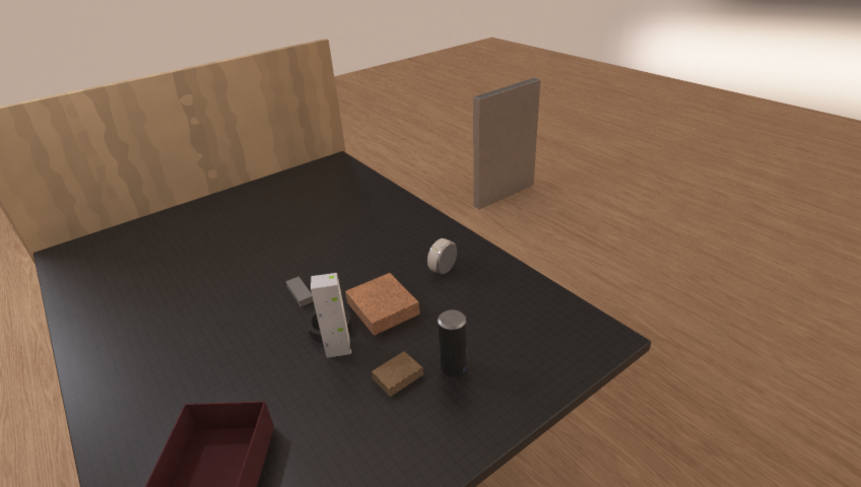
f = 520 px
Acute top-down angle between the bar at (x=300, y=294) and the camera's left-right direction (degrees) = 57
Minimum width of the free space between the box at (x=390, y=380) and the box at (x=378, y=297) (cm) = 9.7
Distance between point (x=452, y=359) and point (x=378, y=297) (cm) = 26.5
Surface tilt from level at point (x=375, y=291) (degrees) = 0
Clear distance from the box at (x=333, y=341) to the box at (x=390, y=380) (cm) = 8.6
